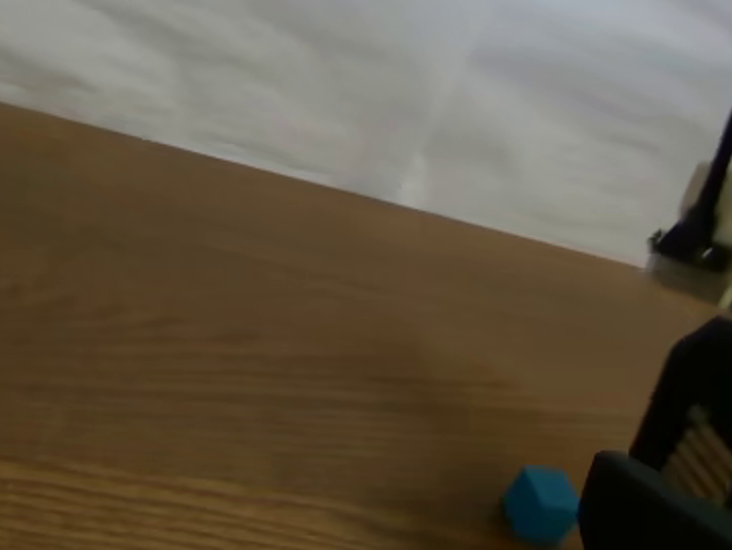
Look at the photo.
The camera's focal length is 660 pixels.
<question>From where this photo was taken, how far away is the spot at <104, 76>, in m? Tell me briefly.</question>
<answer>Close to 0.552 m.</answer>
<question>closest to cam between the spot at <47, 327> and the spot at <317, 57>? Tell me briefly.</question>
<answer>Looks like the spot at <47, 327>.</answer>
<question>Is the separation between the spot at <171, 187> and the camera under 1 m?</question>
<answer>yes</answer>
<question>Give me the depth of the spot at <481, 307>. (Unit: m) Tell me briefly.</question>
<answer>Estimated at 0.570 m.</answer>
